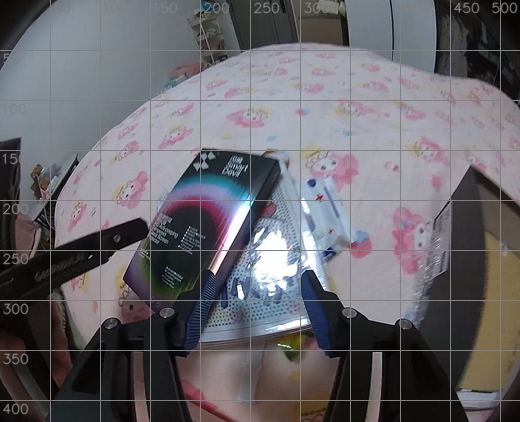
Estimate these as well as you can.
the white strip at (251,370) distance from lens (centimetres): 16.0
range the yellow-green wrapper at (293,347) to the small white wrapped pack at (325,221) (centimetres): 13.7
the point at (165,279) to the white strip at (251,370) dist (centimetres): 12.3
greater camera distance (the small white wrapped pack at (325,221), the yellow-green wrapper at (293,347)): small white wrapped pack
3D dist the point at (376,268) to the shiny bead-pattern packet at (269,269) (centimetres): 12.1
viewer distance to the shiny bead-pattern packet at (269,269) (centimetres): 16.4
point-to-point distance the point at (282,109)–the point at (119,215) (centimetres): 39.1
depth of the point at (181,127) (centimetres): 41.7
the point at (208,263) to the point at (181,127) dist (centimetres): 39.3
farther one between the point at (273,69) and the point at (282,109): point at (273,69)
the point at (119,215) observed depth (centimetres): 29.2
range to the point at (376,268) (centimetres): 18.6
